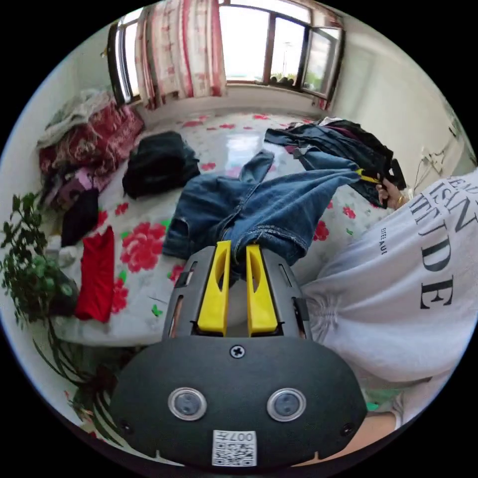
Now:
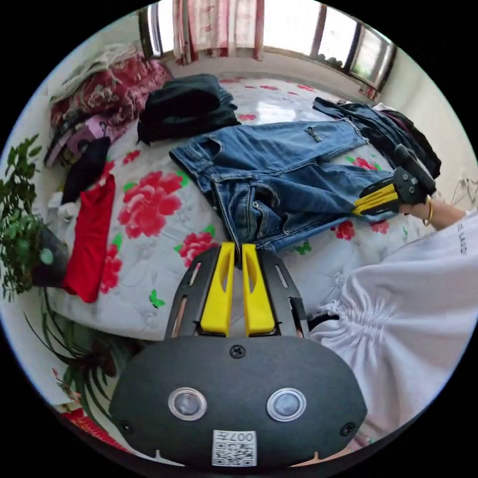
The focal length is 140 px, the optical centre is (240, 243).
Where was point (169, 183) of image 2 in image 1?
[156, 231]
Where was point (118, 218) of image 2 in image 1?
[120, 258]
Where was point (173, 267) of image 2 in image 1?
[166, 288]
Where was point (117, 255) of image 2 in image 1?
[124, 285]
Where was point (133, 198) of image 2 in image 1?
[131, 244]
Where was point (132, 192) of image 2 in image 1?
[129, 239]
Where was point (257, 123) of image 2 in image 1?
[218, 170]
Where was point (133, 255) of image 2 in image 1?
[137, 284]
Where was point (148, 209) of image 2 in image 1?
[143, 251]
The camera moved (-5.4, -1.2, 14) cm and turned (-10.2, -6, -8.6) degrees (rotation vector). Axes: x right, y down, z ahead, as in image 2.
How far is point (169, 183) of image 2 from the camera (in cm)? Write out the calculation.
In image 1: (156, 231)
Lens distortion: too large to triangulate
Depth by eye ≈ 29.1 cm
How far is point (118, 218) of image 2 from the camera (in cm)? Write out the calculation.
In image 1: (120, 258)
Lens distortion: too large to triangulate
Depth by eye ≈ 26.8 cm
